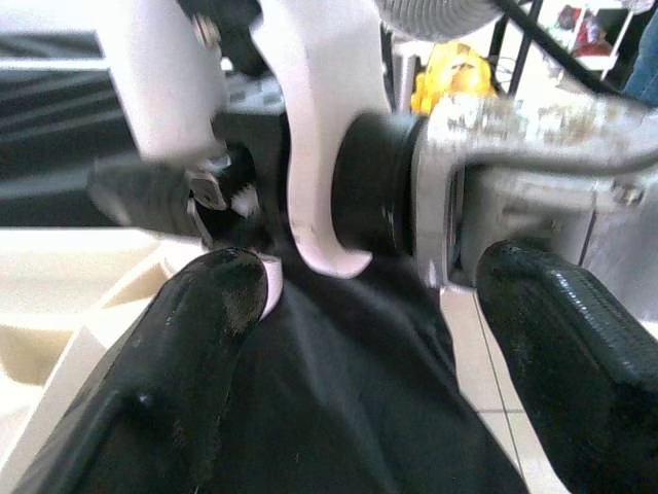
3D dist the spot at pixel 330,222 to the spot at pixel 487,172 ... 40mm.
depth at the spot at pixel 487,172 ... 95mm.
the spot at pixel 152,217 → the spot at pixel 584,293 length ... 104mm.
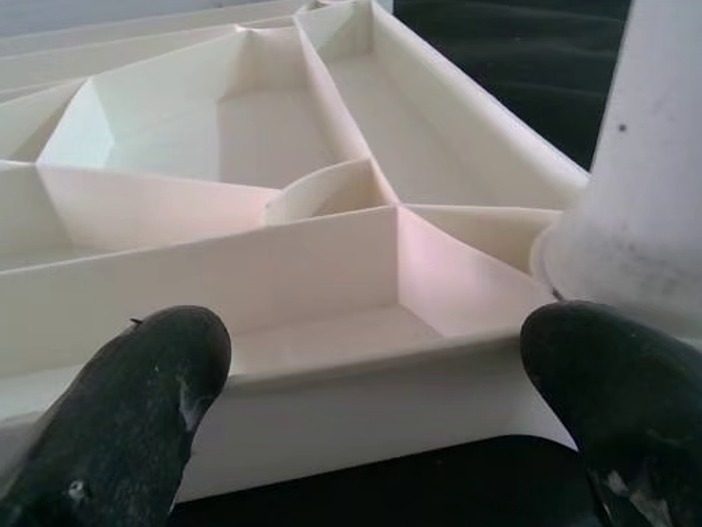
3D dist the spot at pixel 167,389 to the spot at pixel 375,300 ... 78mm.
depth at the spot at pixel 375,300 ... 144mm.
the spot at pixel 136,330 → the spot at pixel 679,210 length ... 86mm.
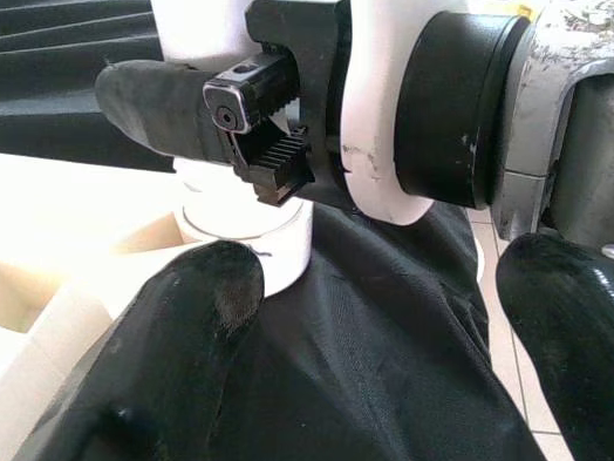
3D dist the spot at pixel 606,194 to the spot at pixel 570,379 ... 33mm.
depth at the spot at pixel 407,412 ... 182mm.
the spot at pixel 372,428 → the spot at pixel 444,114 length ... 128mm.
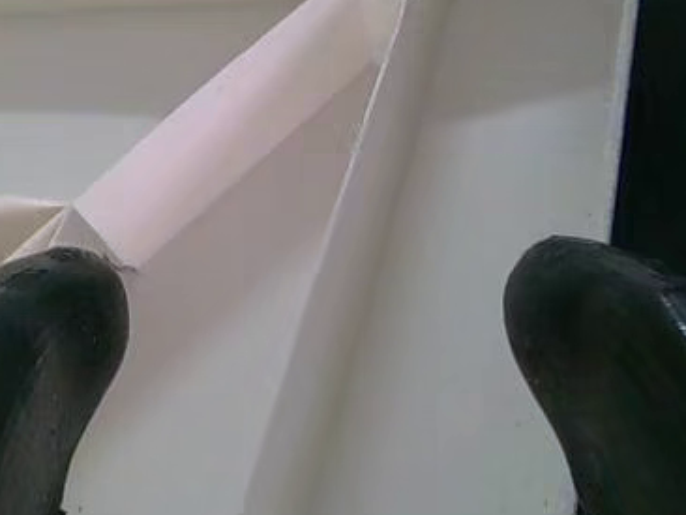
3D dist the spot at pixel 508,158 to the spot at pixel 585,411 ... 103mm.
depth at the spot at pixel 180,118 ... 187mm.
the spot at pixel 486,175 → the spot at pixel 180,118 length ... 75mm.
